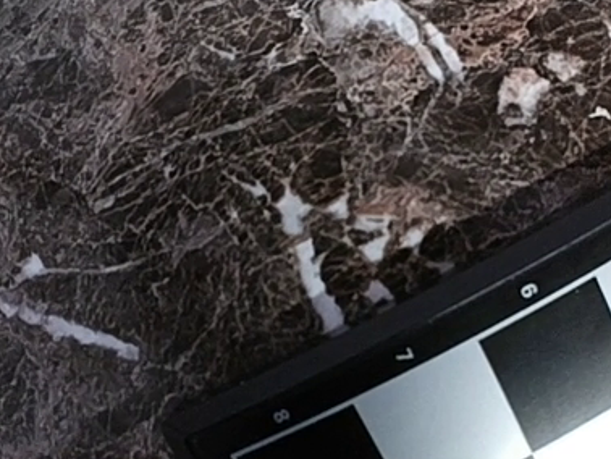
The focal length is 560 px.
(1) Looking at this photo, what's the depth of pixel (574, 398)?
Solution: about 11.4 cm
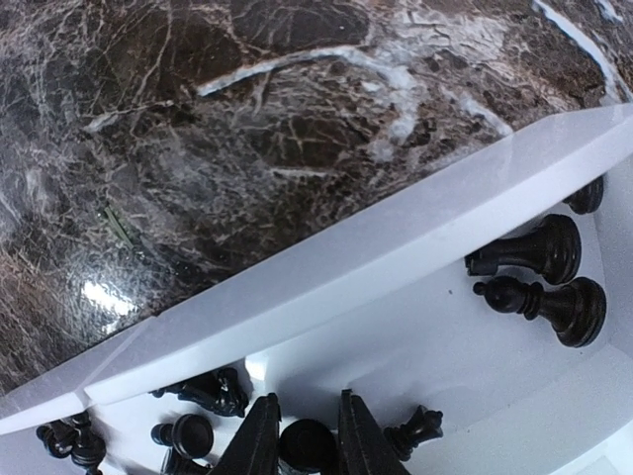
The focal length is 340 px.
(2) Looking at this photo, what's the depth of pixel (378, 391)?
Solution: about 8.9 cm
